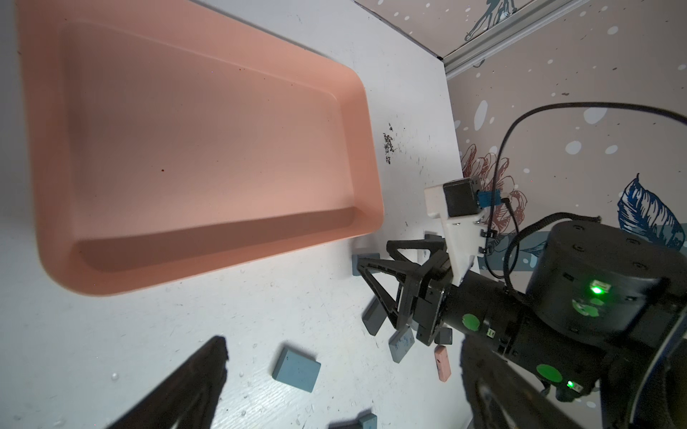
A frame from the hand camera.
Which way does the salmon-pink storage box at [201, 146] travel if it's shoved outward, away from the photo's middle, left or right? left
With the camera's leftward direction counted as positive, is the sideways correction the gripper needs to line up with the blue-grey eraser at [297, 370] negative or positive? positive
